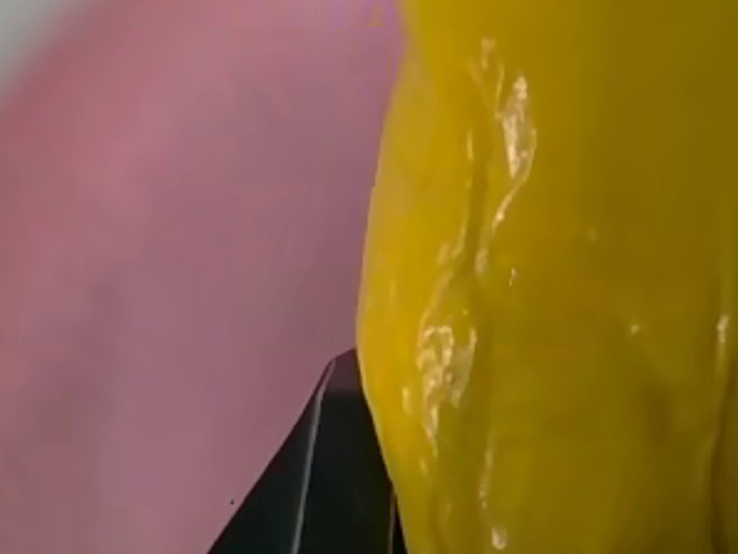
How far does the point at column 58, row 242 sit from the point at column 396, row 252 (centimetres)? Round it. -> 10 centimetres
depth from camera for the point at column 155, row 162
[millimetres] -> 154 millimetres
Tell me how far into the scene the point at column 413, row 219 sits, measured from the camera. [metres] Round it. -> 0.06 metres
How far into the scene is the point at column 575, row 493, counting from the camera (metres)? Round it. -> 0.06 metres
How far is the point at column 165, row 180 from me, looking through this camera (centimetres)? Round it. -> 15 centimetres
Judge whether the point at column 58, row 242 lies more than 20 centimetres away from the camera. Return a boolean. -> false
